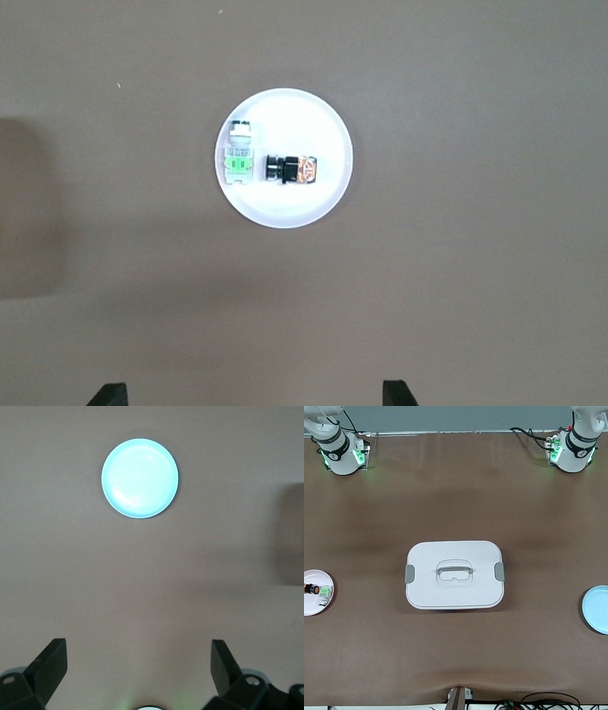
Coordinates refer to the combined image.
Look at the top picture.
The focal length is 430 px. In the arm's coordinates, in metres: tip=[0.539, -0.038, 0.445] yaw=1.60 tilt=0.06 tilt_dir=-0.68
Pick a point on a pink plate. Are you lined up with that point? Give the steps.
Pink plate: at (309, 202)
Going straight down, the gripper lands at: (285, 222)
Gap right in the image ≈ 0.034 m
Gap up in the image ≈ 0.028 m
Image right, in the arm's axes = (cos(yaw), sin(yaw)) = (cos(1.60), sin(1.60)) = (-0.029, 1.000)
Image up, in the arm's axes = (-sin(yaw), cos(yaw)) = (-1.000, -0.029)
Move = gap right × image right + gap up × image up = 0.034 × (-0.029, 1.000) + 0.028 × (-1.000, -0.029) = (-0.029, 0.033) m
New position = tip + move = (0.539, -0.038) + (-0.029, 0.033) = (0.510, -0.005) m
Length of the move = √((-0.029)² + 0.033²) = 0.044 m
Lined up (within 0.02 m)? 0.044 ≥ 0.02, so no
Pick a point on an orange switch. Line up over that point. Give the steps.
Orange switch: at (294, 169)
Going straight down, the gripper lands at: (285, 222)
Gap right in the image ≈ 0.014 m
Gap up in the image ≈ 0.074 m
Image right, in the arm's axes = (cos(yaw), sin(yaw)) = (cos(1.60), sin(1.60)) = (-0.029, 1.000)
Image up, in the arm's axes = (-sin(yaw), cos(yaw)) = (-1.000, -0.029)
Move = gap right × image right + gap up × image up = 0.014 × (-0.029, 1.000) + 0.074 × (-1.000, -0.029) = (-0.074, 0.012) m
New position = tip + move = (0.539, -0.038) + (-0.074, 0.012) = (0.465, -0.026) m
Length of the move = √((-0.074)² + 0.012²) = 0.075 m
Lined up to begin with (within 0.02 m)? 0.075 ≥ 0.02, so no
